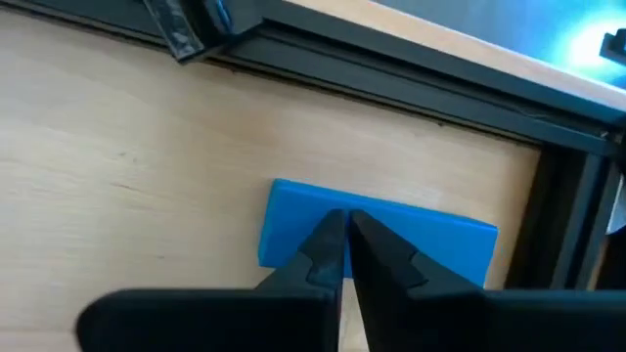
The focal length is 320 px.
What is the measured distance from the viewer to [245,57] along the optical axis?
103 mm

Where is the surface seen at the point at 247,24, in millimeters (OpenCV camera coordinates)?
(-19, -45, 93)

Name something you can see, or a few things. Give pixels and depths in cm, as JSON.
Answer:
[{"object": "blue block", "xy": [421, 232], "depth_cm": 11.8}]

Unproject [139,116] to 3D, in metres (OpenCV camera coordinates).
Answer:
(-0.060, -0.020, 0.110)

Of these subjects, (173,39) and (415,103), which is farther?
(415,103)

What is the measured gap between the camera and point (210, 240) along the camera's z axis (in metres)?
0.12

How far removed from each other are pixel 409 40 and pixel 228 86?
0.07 meters

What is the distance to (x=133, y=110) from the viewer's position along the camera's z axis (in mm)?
109

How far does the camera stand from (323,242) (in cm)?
7.8

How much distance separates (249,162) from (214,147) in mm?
14

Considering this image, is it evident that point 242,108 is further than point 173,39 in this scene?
Yes

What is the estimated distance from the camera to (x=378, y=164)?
0.13 meters

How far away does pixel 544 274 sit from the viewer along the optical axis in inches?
5.37

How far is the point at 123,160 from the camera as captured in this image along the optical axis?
11.1 centimetres

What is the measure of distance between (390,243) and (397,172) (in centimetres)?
5.9

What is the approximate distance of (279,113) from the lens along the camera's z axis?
0.389 feet

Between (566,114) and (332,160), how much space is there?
0.336ft
